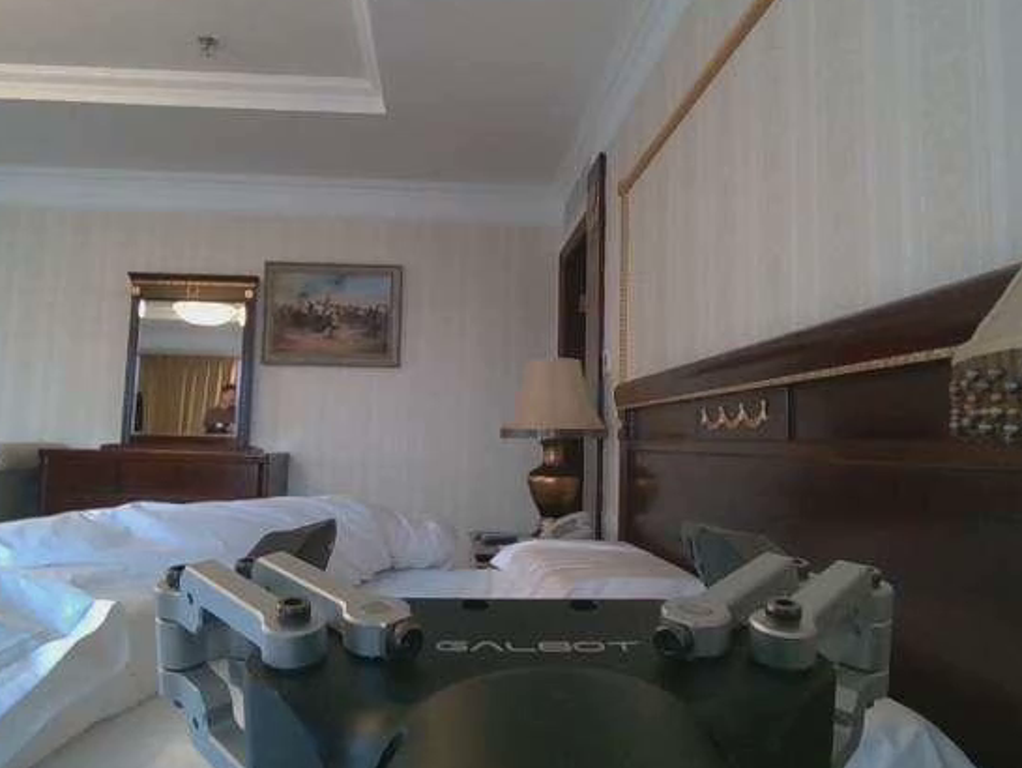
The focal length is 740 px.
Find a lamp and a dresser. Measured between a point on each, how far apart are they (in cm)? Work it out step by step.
Lamp: pixel (553, 413), depth ≈ 273.8 cm
Dresser: pixel (113, 474), depth ≈ 351.1 cm
Offset in the image plane ≈ 206.0 cm
Depth offset = 351.1 − 273.8 = 77.3 cm
Straight-line distance = √(offset in the image plane² + depth offset²) = √(206.0² + 77.3²) = 220.0 cm
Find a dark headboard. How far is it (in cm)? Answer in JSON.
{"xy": [835, 463], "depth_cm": 111.7}
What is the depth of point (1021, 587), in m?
0.748
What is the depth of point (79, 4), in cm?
267.0
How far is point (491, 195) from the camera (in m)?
4.159
